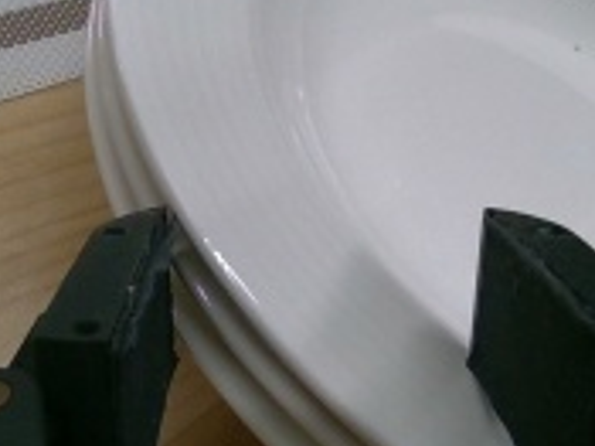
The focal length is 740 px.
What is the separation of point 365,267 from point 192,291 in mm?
24

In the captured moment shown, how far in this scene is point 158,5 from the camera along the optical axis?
0.116 m

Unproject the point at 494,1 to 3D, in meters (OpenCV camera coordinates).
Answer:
(0.055, -0.062, 0.210)

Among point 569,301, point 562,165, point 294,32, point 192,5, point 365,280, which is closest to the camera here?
point 569,301

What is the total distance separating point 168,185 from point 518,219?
0.045 metres

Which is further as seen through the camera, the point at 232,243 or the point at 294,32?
the point at 294,32

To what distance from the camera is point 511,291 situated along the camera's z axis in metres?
0.089

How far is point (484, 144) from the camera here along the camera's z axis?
18.6 centimetres

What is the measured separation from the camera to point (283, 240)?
97 mm

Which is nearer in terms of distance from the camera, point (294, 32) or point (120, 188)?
point (120, 188)

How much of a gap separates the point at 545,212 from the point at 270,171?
10.1 cm

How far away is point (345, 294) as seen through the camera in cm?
9.7

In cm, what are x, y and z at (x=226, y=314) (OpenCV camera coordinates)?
(-0.9, 1.2, 9.3)

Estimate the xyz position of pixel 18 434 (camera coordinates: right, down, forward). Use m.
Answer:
(-0.024, 0.018, 0.062)

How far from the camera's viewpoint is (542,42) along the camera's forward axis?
0.694ft

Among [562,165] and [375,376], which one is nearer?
[375,376]

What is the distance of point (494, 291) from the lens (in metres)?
0.093

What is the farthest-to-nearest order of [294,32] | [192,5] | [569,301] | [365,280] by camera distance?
[294,32] → [192,5] → [365,280] → [569,301]

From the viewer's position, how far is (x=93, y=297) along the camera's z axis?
76mm

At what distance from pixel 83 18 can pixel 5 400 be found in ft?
0.475

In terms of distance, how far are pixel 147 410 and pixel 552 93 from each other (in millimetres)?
161

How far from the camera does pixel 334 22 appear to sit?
0.589 ft
